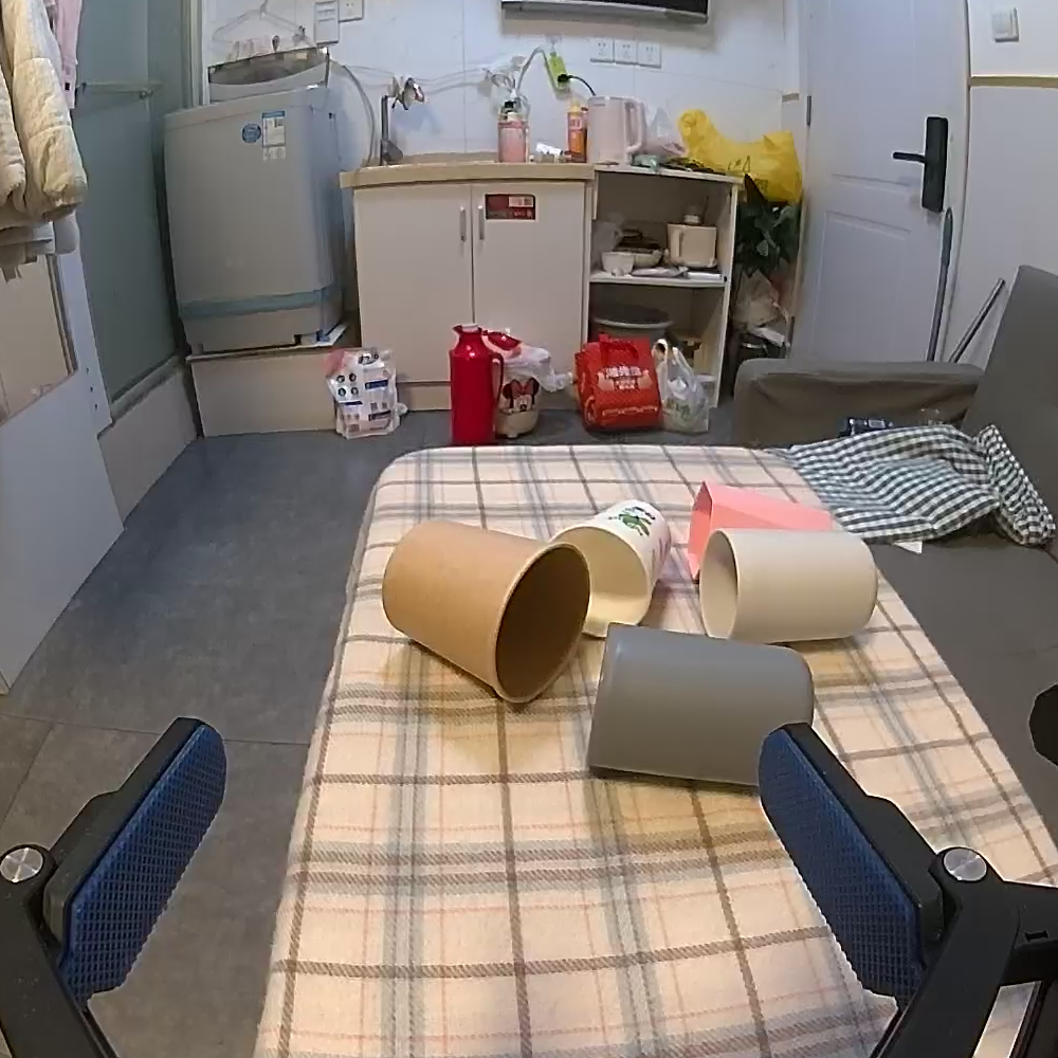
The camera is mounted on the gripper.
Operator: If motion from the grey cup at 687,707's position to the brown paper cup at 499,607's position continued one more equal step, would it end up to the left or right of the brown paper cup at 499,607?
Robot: left
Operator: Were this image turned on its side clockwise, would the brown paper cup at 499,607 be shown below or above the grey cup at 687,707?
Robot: above
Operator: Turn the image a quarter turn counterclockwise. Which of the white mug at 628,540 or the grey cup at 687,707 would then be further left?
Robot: the white mug
